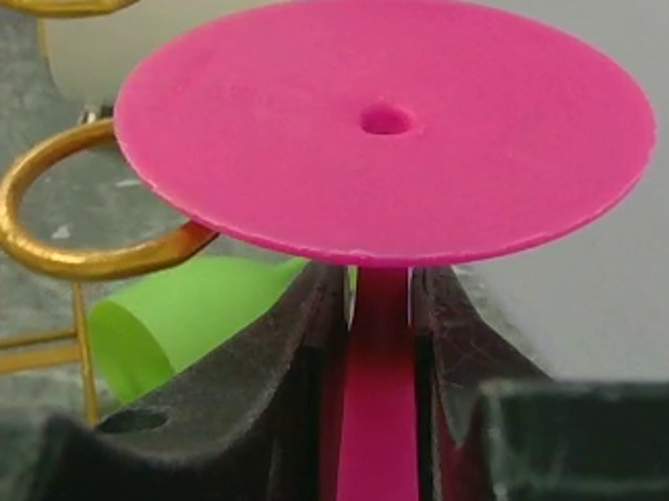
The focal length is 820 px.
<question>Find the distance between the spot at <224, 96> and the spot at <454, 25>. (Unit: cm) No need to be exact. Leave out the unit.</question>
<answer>4</answer>
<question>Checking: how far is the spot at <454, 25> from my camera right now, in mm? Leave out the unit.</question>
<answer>134</answer>
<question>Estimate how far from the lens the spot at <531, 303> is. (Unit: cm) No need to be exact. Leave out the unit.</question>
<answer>56</answer>
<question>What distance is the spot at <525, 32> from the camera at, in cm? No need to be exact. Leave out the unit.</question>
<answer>13</answer>
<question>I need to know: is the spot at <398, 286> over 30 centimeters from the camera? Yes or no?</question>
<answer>No</answer>
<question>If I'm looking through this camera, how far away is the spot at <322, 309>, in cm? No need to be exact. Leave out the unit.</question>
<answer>11</answer>
